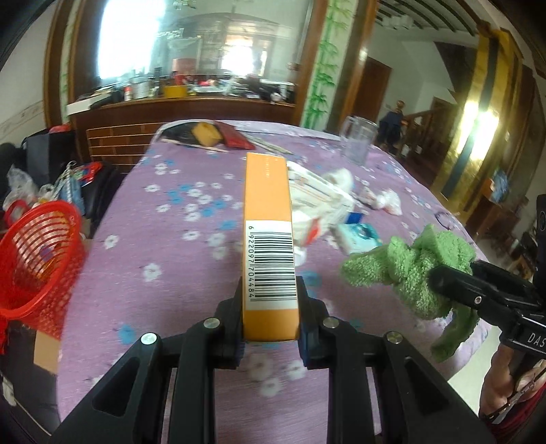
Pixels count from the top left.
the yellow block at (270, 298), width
23 millimetres
